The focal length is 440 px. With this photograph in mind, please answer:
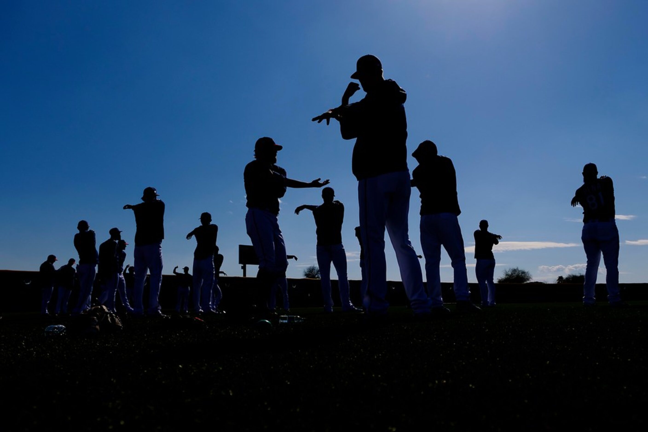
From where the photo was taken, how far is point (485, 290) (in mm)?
11352

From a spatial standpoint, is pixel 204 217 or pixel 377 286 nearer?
pixel 377 286

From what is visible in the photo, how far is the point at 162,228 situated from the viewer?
830 cm

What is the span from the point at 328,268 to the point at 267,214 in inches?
170

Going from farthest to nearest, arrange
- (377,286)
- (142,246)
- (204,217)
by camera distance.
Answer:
1. (204,217)
2. (142,246)
3. (377,286)

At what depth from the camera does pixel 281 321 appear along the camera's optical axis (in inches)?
210

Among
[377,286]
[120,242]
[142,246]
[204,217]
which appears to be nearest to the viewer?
[377,286]

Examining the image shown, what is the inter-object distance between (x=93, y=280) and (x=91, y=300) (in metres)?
8.55

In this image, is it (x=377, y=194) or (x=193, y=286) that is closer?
(x=377, y=194)

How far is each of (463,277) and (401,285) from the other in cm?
2082

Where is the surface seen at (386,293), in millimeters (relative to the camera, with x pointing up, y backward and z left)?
(-725, -4160, -584)

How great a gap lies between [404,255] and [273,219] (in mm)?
1877

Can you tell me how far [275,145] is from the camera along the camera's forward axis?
5.65 meters

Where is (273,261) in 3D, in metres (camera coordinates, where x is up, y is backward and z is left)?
(-0.57, -5.48, 0.62)

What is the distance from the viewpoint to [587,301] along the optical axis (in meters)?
8.17

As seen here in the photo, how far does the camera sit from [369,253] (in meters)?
4.51

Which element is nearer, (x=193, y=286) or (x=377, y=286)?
(x=377, y=286)

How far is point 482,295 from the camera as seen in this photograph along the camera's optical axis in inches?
449

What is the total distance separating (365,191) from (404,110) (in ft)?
3.28

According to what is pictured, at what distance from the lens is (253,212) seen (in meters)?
5.57

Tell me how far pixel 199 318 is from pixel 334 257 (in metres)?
3.50

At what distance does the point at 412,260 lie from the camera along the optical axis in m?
4.72

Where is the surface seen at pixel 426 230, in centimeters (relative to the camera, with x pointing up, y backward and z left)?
(-22, -677, -156)
